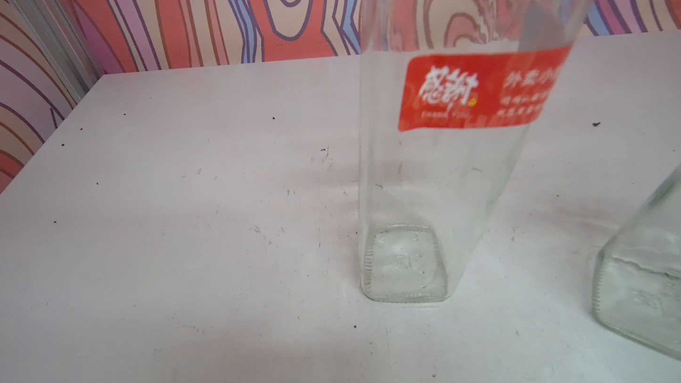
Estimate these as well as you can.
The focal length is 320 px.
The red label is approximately 20 mm in width.
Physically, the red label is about 42 mm in length.
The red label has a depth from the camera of 86 mm.
